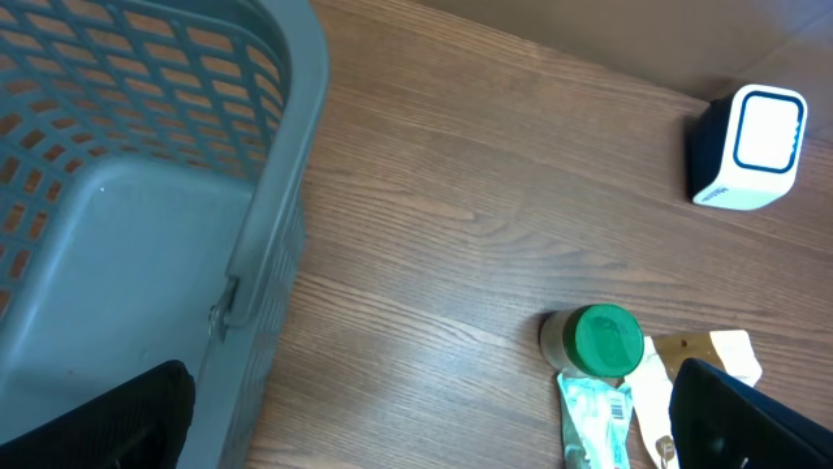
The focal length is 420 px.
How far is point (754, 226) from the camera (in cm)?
51.7
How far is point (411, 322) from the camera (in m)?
0.45
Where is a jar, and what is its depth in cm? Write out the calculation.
Position in the image: (591, 334)
Opposite edges: (540, 340), (643, 340)
Apparent size = 643 - 540 = 103 px
Real size ≈ 9.7 cm
Depth = focal length × real size / apparent size = 420 × 9.7 / 103 = 39.6 cm
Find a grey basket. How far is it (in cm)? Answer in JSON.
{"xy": [106, 275], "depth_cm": 39.8}
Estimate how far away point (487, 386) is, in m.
0.44
